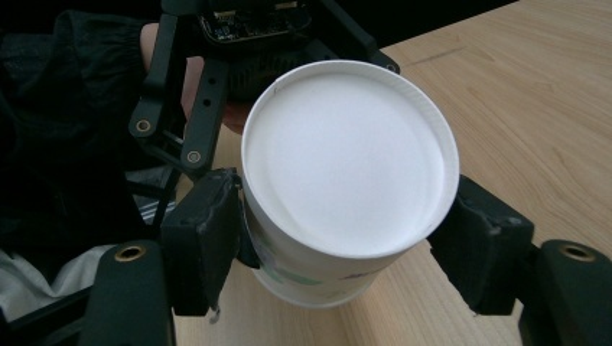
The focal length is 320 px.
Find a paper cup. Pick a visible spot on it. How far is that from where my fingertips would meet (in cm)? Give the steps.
Where the fingertips would meet: pixel (330, 191), depth ≈ 11.2 cm
Paper cup: pixel (351, 156), depth ≈ 8.1 cm
Forward = object depth - fingertip depth = 8.1 - 11.2 = -3.1 cm
Right of the fingertips ≈ 0.3 cm
Down from the fingertips ≈ -1.1 cm
Total distance = √(forward² + right² + down²) = √((-3.1)² + 0.3² + (-1.1)²) = 3.3 cm
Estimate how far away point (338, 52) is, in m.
0.157
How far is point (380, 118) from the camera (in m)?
0.086
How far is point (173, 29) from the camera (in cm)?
13.6
